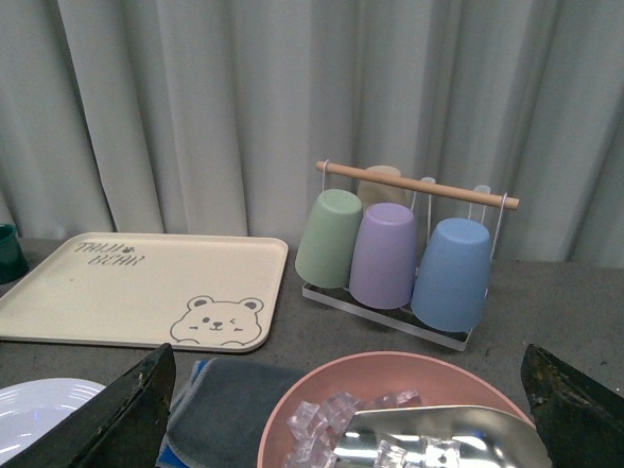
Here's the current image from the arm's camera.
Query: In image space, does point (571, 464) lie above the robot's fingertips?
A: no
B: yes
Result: A: no
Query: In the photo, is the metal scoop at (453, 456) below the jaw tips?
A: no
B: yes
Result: B: yes
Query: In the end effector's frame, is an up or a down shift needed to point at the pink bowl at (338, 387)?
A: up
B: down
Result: B: down
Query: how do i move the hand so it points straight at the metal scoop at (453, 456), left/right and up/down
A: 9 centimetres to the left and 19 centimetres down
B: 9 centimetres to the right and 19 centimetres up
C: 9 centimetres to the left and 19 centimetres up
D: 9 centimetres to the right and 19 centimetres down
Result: D: 9 centimetres to the right and 19 centimetres down
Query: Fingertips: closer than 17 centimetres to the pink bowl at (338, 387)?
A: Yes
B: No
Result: B: No
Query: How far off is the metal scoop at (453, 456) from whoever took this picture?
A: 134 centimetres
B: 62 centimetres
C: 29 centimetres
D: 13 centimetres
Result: C: 29 centimetres
